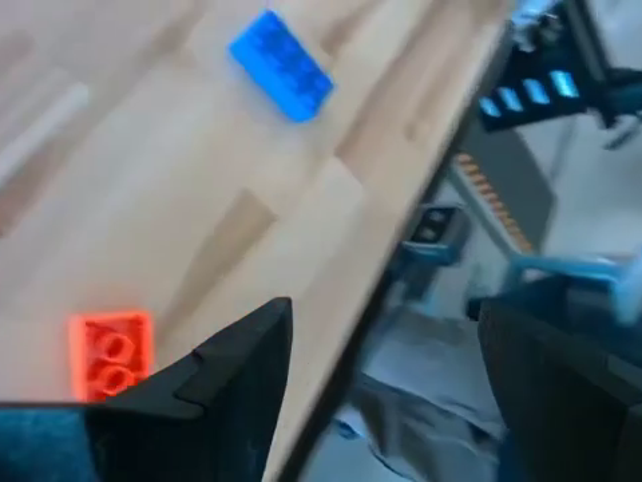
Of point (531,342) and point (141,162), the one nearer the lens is point (531,342).
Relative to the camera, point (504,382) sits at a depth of 8.9 cm.
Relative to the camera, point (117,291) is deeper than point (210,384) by 18.5 cm.
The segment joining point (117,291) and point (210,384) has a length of 20.8 cm.
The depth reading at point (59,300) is 23.3 cm.
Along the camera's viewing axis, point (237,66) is 29.3 cm out.
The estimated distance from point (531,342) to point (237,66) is 27.1 cm.
